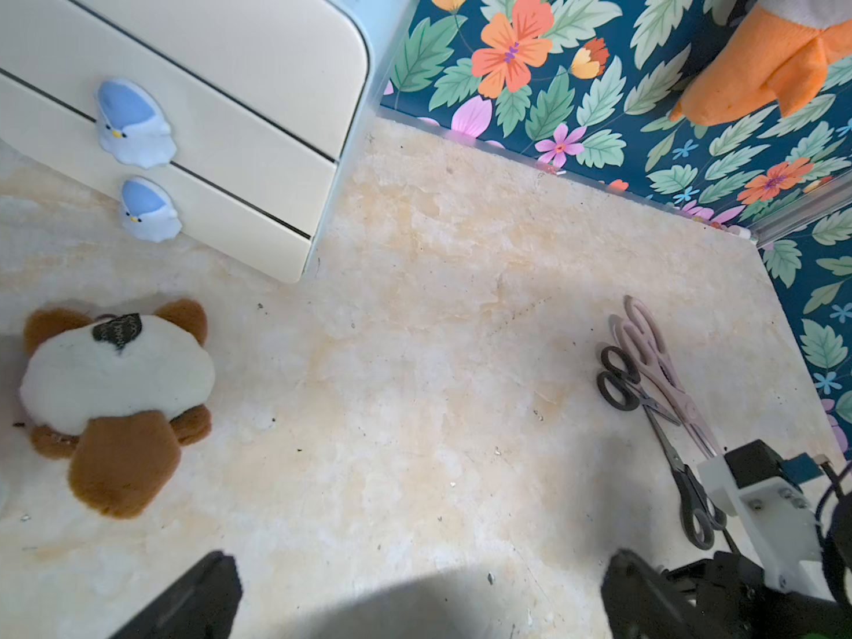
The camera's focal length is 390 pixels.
Euclidean distance to the brown-and-white plush bear at pixel (113, 396) from fingertips	16.3 cm.
